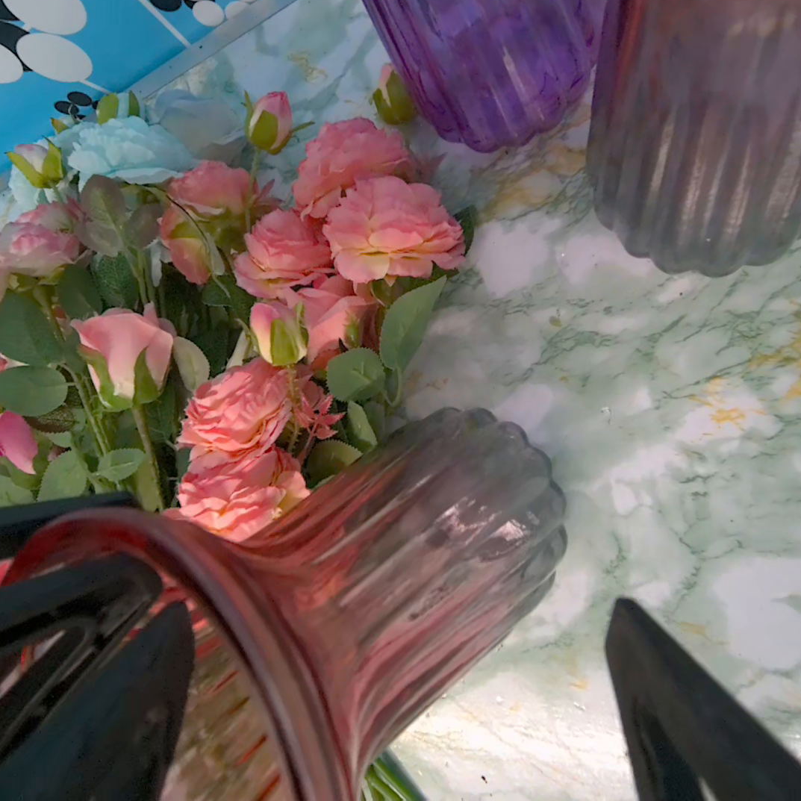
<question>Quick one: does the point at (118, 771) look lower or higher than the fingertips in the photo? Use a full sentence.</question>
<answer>The point at (118, 771) is lower in the photo.</answer>
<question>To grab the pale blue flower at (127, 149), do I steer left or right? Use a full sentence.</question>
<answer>To reach the pale blue flower at (127, 149), the hand has to go left.</answer>
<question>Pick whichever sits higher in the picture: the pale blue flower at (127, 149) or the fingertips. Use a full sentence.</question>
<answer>In the picture, the pale blue flower at (127, 149) appears higher than the fingertips.</answer>
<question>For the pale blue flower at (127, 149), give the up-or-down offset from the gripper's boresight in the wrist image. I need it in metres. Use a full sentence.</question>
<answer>In end-effector coordinates, the vertical delta from the gripper's pointing axis to the pale blue flower at (127, 149) is 0.05 meters up.</answer>
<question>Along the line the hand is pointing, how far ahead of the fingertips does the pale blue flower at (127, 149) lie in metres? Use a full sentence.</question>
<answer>The fingertips would draw level with the pale blue flower at (127, 149) after a forward move of 0.24 meters.</answer>
